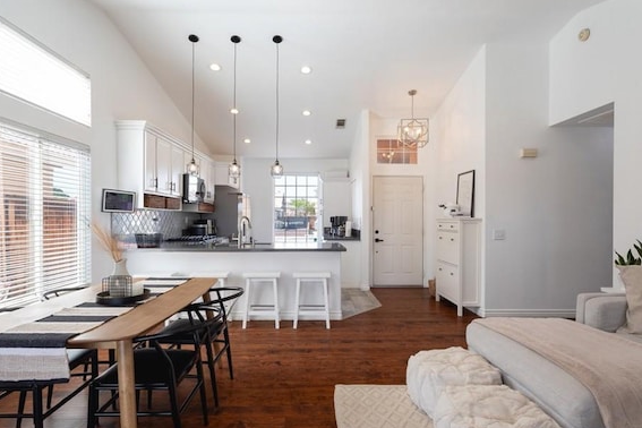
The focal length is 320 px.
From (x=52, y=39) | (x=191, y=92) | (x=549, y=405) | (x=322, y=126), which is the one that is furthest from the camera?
(x=322, y=126)

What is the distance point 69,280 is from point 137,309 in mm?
1985

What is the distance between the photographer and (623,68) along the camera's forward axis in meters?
3.12

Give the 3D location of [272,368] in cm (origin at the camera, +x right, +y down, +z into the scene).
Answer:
(-42, 132, 271)

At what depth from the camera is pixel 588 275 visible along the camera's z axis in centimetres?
413

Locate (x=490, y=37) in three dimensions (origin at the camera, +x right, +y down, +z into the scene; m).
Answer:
(2.11, -2.19, 4.08)

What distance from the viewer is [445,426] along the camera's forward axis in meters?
1.53

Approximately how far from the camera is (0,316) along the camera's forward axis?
176cm

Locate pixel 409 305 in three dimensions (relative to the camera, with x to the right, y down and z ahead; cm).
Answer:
(130, 134, 472)

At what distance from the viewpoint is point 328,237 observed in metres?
6.36

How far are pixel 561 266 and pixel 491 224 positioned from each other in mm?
1029

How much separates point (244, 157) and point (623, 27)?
6517 mm

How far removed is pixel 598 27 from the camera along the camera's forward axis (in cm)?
344

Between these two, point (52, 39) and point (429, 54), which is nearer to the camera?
point (52, 39)

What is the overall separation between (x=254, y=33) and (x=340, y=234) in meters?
3.78

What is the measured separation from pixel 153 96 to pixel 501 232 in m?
5.30

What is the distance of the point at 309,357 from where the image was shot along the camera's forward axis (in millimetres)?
2938

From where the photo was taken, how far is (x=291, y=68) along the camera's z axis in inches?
186

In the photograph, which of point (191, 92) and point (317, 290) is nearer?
point (317, 290)

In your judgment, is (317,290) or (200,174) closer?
(317,290)

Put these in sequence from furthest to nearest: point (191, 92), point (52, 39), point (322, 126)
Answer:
point (322, 126) → point (191, 92) → point (52, 39)

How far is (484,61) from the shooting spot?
421cm

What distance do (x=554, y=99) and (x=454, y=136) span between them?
1.34 metres
